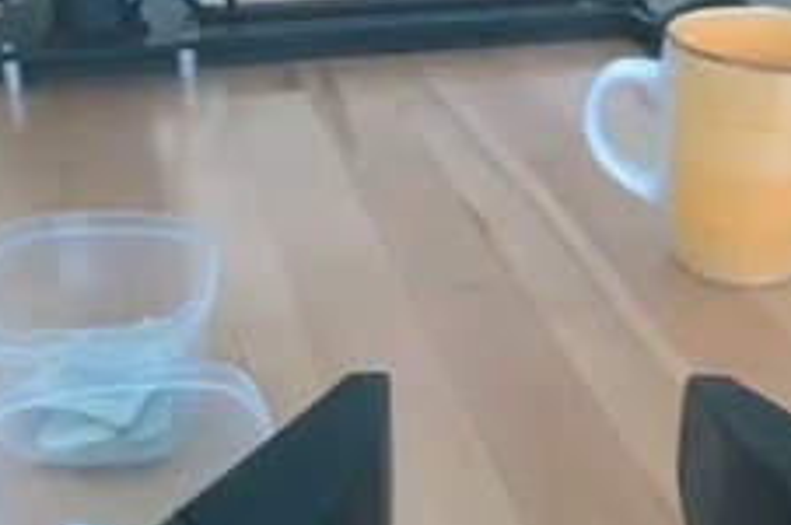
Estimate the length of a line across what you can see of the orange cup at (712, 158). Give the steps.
Physical size ≈ 12.0 cm
Endpoints: (683, 264), (756, 8)
Size in pixels = √((756 − 683)² + (264 − 8)²) = 266 px
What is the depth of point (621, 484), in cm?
38.1
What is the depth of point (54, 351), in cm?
33.8
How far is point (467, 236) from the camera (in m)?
0.547
